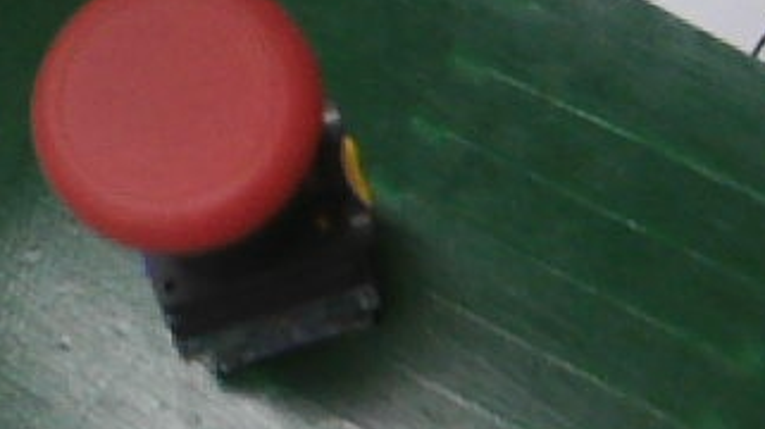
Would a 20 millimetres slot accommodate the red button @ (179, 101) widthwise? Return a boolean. False
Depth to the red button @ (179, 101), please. 6.1 inches.
